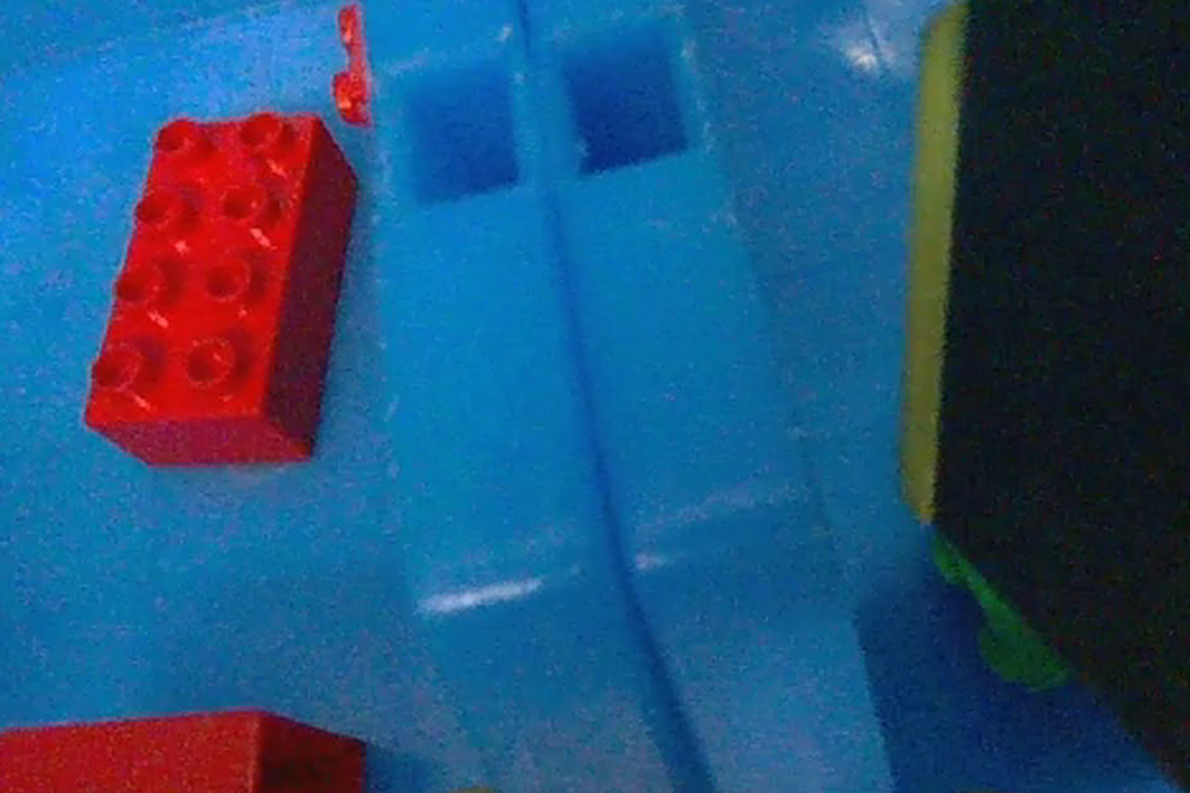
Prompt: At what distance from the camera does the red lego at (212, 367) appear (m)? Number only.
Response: 0.168

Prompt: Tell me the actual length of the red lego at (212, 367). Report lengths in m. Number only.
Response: 0.065

